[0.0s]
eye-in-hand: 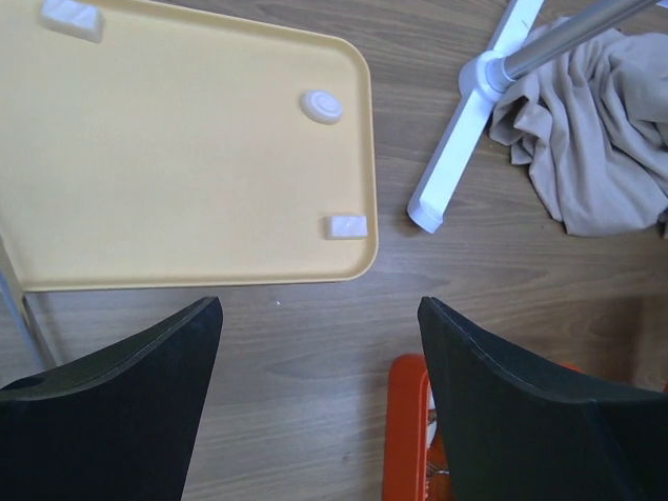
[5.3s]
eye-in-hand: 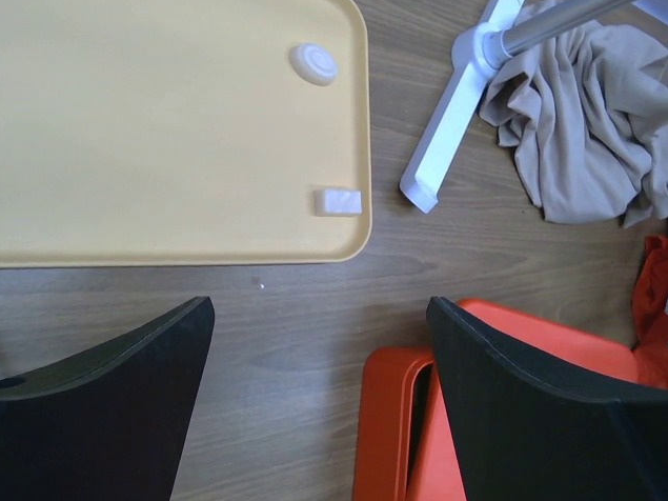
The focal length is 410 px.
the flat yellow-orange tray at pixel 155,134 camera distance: 11in.
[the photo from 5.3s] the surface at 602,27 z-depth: 20in.
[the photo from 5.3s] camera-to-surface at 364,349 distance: 14in.
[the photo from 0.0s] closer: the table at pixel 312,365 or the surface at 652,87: The table at pixel 312,365.
